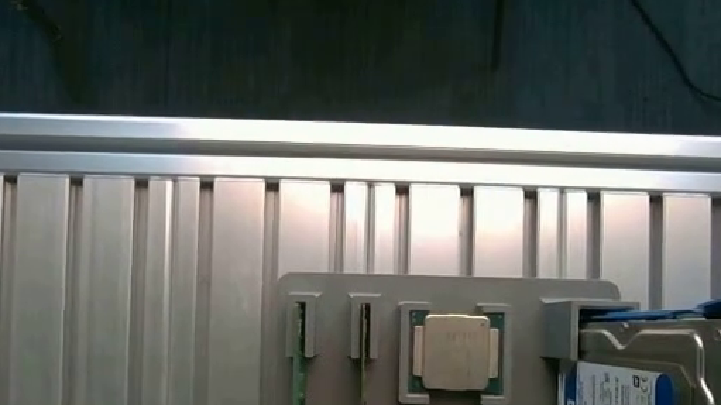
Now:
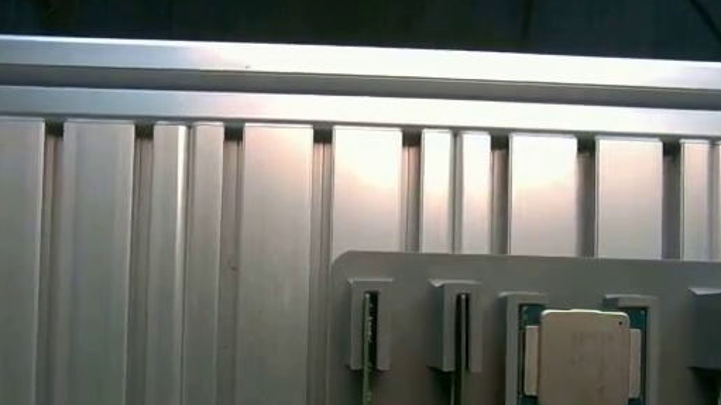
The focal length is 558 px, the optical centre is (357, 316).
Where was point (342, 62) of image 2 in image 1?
[286, 133]
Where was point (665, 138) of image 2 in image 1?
[526, 188]
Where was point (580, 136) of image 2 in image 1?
[462, 186]
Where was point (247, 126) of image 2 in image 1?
[217, 180]
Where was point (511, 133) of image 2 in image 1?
[410, 184]
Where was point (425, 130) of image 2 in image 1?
[347, 182]
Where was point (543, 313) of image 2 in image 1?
[427, 317]
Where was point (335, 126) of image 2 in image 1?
[281, 180]
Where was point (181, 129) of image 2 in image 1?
[168, 182]
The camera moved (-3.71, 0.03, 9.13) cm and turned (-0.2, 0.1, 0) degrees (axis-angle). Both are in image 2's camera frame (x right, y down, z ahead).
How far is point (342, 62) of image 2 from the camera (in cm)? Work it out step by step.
In image 1: (286, 133)
Lens distortion: small
With the camera's turn undone = (286, 133) rotated by (0.2, -0.1, 0) degrees = (285, 131)
Disparity in y = 131 − 62 = 69 px
Pixels from centre = 131 − 316 = -185 px
Depth = (focal length × move down − pixels from centre × move ahead) / disparity = (558 × 0.03 − (-185) × 9.13) / 69 = (16.74 − (-1689.05)) / 69 = 1705.79 / 69 = 24.7 cm
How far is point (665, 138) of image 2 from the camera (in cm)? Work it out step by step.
In image 1: (526, 188)
Lens distortion: small
With the camera's turn undone = (526, 188) rotated by (0.2, -0.1, 0) degrees = (525, 186)
Disparity in x = 525 − 665 = -140 px
Pixels from centre = 525 − 357 = 168 px
Depth = (focal length × move right − pixels from centre × move ahead) / disparity = (558 × (-3.71) − 168 × 9.13) / (-140) = (-2070.18 − 1533.84) / (-140) = -3604.02 / (-140) = 25.7 cm
